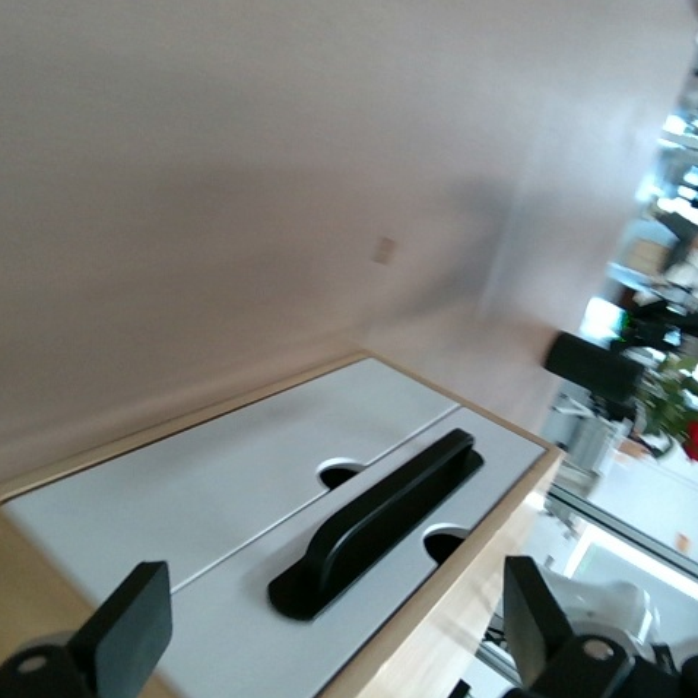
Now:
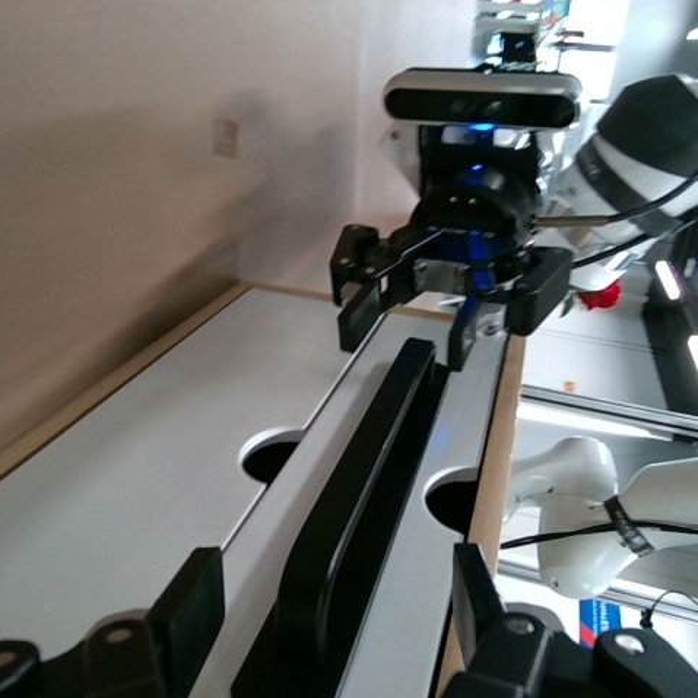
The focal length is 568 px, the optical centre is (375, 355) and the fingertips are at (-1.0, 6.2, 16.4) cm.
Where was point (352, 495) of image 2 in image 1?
[369, 508]
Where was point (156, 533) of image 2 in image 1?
[253, 495]
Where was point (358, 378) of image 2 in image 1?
[417, 446]
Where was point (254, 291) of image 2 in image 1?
[372, 360]
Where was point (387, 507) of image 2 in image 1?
[394, 529]
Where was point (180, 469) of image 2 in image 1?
[279, 463]
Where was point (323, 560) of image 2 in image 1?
[338, 534]
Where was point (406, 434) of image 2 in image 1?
[427, 489]
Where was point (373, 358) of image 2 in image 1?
[433, 435]
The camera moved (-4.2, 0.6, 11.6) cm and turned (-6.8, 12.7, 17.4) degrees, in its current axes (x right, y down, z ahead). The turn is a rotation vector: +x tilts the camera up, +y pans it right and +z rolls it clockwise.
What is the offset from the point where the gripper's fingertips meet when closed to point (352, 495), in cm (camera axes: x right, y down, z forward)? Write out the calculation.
In image 1: (369, 508)
Lens distortion: small
Corrected for the turn = (369, 508) rotated by (6.8, -12.7, -17.4) degrees = (281, 454)
Parallax in x = 281 - 352 = -71 px
Pixels from centre = 281 - 375 = -94 px
Depth = (focal length · move right - pixels from centre · move ahead) / parallax = (568 · (-4.2) - (-94) · 11.6) / (-71) = (-2385.6 - (-1090.4)) / (-71) = -1295.2 / (-71) = 18.2 cm
Right of the camera = (x - centre x) · depth / focal length = (352 - 375) · 18.2 / 568 = -0.7 cm
Down from the camera = (y - centre y) · depth / focal length = (495 - 355) · 18.2 / 568 = 4.5 cm
Offset = (right, down, depth) - fingertips = (-0.7, 4.5, 18.2) - (-1.0, 6.2, 16.4) = (0.3, -1.7, 1.8) cm
Between the fingers? no
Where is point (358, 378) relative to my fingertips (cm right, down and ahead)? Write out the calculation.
In image 1: (417, 446)
Lens distortion: small
Corrected for the turn = (417, 446) rotated by (6.8, -12.7, -17.4) degrees = (308, 381)
Parallax in x = 308 - 358 = -50 px
Pixels from centre = 308 - 375 = -67 px
Depth = (focal length · move right - pixels from centre · move ahead) / parallax = (568 · (-4.2) - (-67) · 11.6) / (-50) = (-2385.6 - (-777.2)) / (-50) = -1608.4 / (-50) = 32.2 cm
Right of the camera = (x - centre x) · depth / focal length = (358 - 375) · 32.2 / 568 = -1.0 cm
Down from the camera = (y - centre y) · depth / focal length = (378 - 355) · 32.2 / 568 = 1.3 cm
Offset = (right, down, depth) - fingertips = (-1.0, 1.3, 32.2) - (-1.0, 6.2, 16.4) = (0.0, -4.9, 15.8) cm
Between the fingers? no
